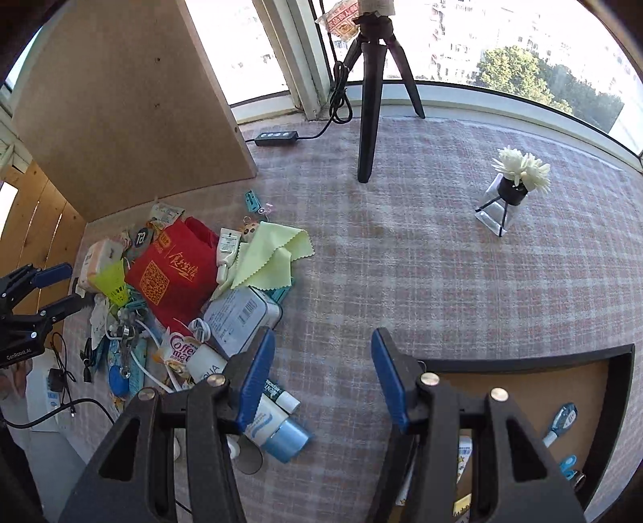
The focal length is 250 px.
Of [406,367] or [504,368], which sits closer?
[406,367]

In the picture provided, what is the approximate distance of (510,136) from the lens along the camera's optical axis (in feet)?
0.832

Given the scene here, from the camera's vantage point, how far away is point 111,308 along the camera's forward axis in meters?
0.279

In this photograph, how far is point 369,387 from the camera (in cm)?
20.7

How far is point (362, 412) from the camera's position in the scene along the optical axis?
200 millimetres

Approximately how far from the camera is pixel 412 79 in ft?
0.703

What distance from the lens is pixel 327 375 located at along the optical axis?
8.58 inches

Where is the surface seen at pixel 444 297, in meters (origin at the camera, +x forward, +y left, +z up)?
(0.217, -0.118, -0.028)

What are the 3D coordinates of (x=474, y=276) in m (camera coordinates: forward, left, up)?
(0.216, -0.153, -0.008)

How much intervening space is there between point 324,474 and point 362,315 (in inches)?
6.72

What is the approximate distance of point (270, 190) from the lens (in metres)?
0.300

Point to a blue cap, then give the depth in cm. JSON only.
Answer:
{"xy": [287, 440], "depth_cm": 18.1}

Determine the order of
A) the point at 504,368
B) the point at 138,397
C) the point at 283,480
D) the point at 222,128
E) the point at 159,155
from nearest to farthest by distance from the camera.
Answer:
the point at 138,397 → the point at 504,368 → the point at 283,480 → the point at 222,128 → the point at 159,155

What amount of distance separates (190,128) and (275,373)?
0.989 ft

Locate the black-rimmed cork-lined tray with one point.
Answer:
[619,402]

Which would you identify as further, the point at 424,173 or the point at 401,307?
the point at 424,173

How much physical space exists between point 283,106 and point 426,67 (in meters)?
0.240

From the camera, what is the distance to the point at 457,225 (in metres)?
0.235

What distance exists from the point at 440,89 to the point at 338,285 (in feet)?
1.130
